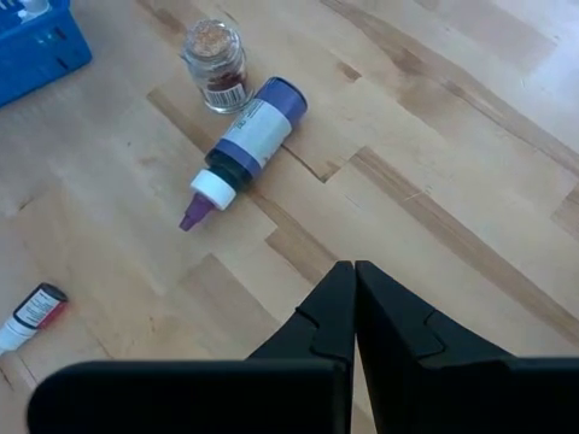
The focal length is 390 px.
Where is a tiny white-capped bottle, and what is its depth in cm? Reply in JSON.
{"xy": [42, 305], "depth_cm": 23.8}
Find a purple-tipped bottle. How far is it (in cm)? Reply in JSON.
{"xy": [257, 133], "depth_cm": 25.7}
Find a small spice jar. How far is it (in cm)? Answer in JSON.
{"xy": [214, 54], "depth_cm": 24.9}
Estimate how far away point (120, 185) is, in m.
0.283
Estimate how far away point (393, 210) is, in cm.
27.0
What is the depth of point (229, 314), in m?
0.250
